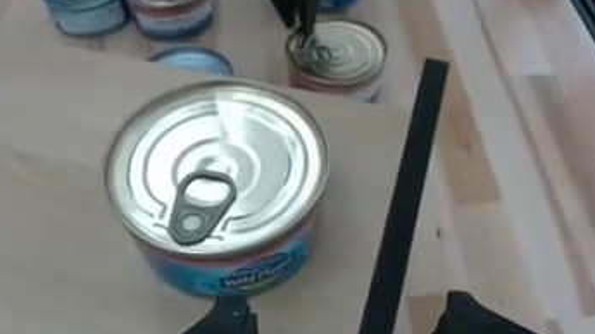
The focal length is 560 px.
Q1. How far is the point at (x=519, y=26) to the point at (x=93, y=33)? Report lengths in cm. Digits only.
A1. 42.4

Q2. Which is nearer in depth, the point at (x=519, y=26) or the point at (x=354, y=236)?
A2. point at (x=354, y=236)

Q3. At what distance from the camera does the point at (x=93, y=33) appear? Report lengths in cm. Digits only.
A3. 56.6

